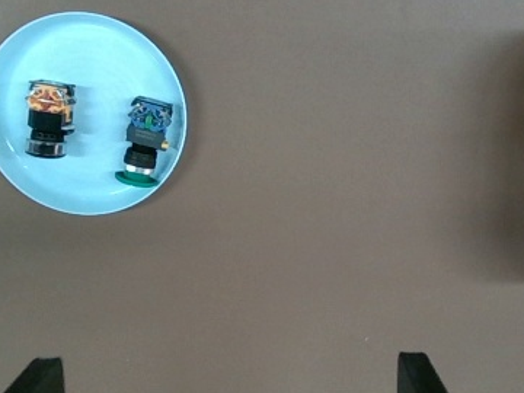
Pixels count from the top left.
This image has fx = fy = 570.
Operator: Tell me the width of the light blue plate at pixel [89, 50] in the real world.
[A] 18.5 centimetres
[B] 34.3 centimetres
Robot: A
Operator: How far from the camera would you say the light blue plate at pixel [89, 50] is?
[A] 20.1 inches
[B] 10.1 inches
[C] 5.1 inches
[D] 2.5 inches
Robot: A
